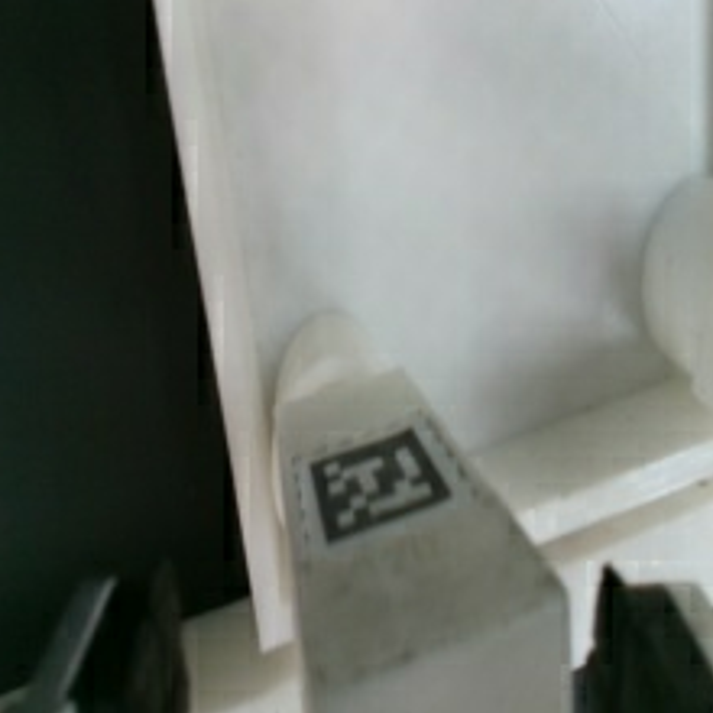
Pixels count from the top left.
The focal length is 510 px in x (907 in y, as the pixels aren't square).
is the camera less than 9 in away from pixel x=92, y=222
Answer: yep
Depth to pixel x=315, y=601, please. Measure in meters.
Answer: 0.072 m
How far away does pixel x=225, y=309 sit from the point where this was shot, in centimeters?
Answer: 12.2 cm
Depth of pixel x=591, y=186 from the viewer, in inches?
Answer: 6.0 in
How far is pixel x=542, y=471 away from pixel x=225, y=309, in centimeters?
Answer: 9.3 cm
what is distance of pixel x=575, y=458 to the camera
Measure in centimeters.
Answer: 15.0 cm
